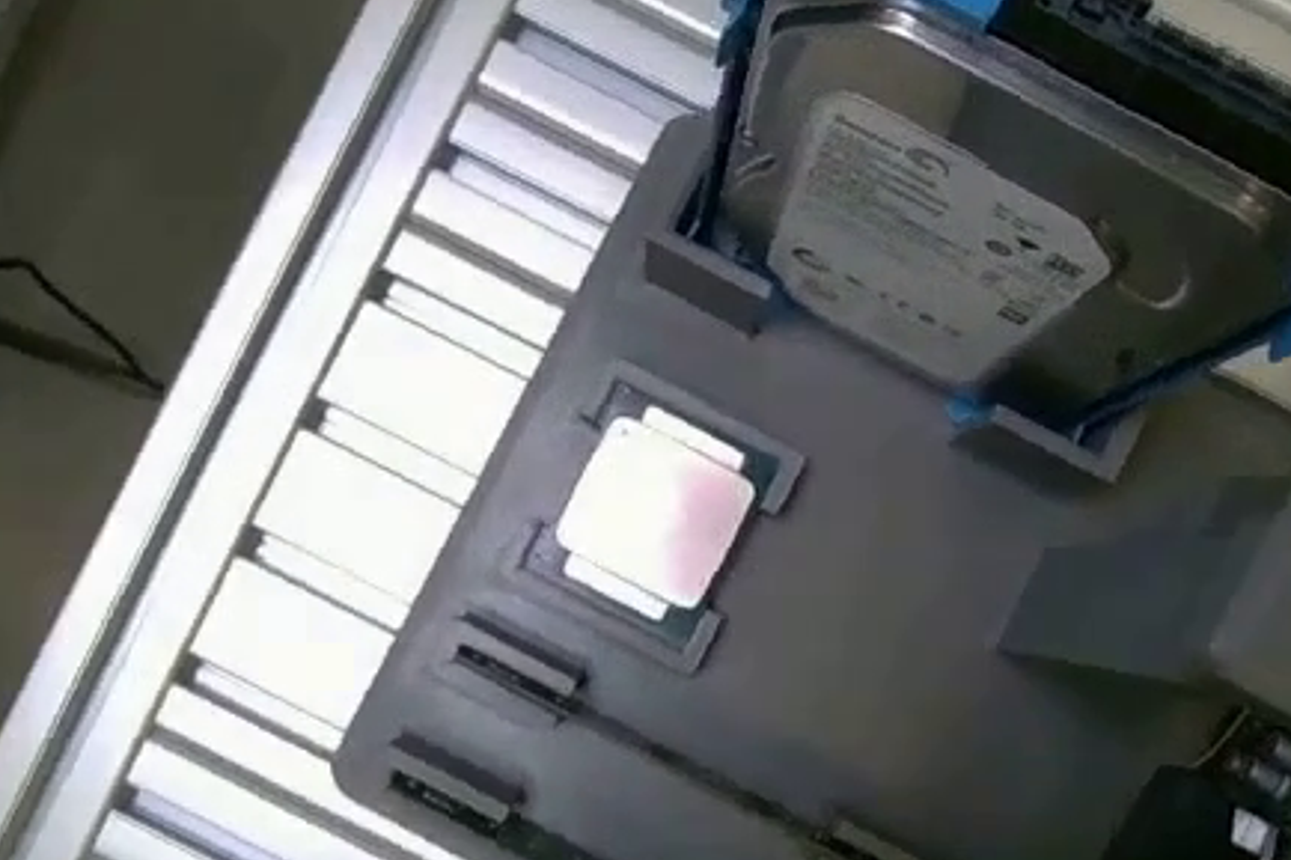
The breadth of the square silver processor at (661,498) is about four centimetres.
